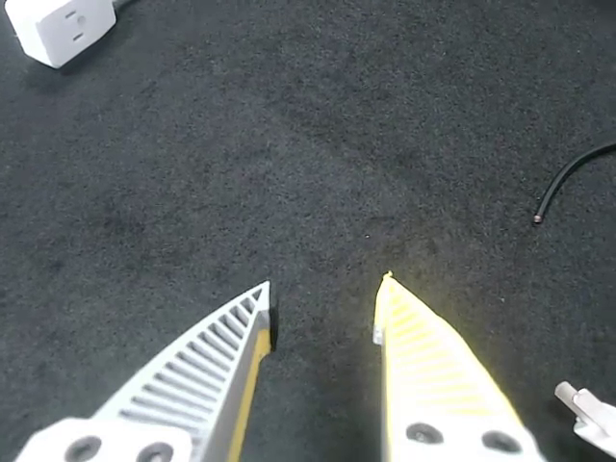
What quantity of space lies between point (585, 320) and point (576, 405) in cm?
3.9

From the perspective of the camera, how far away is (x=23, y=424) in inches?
5.70

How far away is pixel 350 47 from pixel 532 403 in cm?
18.8

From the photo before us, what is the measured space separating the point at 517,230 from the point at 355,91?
4.00 inches

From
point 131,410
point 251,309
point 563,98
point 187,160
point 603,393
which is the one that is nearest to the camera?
point 131,410

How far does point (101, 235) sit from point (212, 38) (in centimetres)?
12.5

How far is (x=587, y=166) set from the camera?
0.678 feet

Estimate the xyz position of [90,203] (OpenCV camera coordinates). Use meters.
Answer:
(-0.087, -0.009, 0.185)

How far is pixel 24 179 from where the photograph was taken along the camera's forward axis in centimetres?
18.8

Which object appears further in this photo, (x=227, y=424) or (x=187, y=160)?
(x=187, y=160)

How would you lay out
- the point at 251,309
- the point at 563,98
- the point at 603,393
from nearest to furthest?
the point at 251,309 < the point at 603,393 < the point at 563,98

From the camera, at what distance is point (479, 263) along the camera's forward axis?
0.181 m

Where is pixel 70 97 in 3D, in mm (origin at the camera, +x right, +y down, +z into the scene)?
(-109, -62, 211)

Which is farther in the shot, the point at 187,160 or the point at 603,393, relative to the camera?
the point at 187,160

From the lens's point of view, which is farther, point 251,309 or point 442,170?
point 442,170

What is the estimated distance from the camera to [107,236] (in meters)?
0.178

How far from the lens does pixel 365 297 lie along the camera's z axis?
172 millimetres

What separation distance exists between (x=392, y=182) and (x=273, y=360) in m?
0.094

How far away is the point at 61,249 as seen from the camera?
17.5 centimetres

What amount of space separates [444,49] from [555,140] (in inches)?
2.99

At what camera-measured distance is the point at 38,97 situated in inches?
8.25

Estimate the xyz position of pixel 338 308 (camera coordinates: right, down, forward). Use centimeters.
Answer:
(1.6, 3.2, 16.9)

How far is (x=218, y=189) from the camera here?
19.2 centimetres
